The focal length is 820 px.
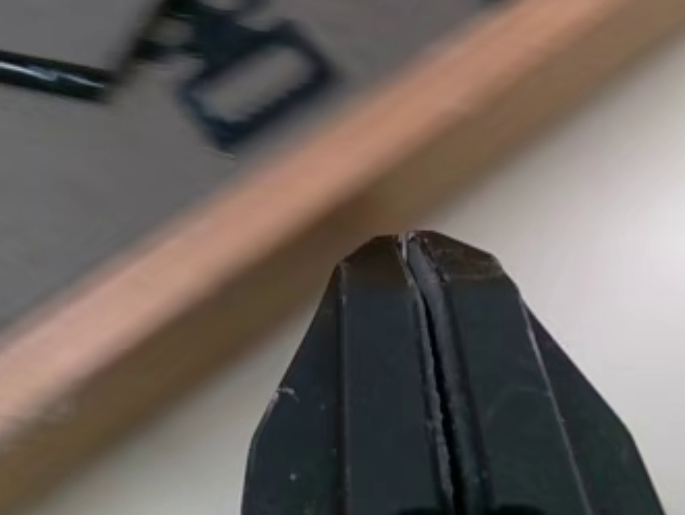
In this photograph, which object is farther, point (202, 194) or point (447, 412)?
point (202, 194)

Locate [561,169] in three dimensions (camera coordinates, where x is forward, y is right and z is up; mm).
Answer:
(135, 36, 15)

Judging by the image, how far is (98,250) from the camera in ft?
0.35

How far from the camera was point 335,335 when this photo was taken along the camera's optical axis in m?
0.07

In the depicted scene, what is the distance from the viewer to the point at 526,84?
0.12 meters

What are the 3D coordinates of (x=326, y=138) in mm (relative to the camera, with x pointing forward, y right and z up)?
(114, -2, 17)

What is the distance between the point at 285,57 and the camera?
12.2 cm

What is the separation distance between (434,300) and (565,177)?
0.220ft

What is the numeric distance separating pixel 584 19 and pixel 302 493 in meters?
0.08

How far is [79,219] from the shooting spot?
0.362 feet

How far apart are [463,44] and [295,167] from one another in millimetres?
31

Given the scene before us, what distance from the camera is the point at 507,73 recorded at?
0.375 feet

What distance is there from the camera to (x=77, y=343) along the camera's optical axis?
101mm

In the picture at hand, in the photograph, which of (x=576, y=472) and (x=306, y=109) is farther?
(x=306, y=109)

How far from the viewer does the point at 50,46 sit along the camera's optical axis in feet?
0.41

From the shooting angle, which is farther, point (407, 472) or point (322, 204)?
point (322, 204)

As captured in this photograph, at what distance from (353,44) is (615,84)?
0.160 feet

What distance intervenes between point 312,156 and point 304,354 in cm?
4.6

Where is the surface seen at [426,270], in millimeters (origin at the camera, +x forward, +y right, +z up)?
(81, 8, -1)

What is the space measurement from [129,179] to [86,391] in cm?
2.9

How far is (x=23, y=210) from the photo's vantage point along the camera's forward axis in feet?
0.37
